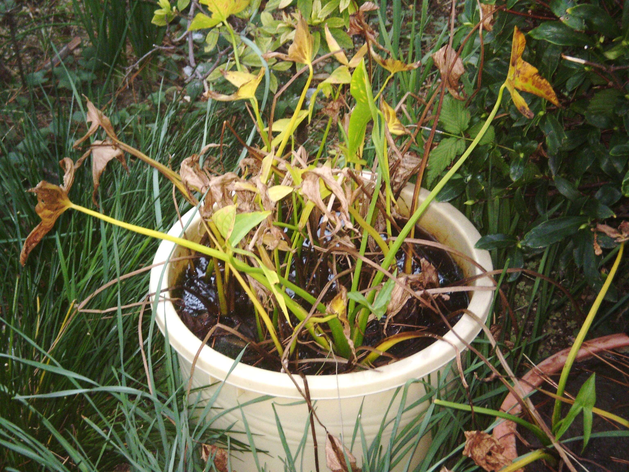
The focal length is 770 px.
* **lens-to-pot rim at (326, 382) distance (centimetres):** 82.1
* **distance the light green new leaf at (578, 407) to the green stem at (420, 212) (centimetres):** 26.1
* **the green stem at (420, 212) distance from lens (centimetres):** 81.3
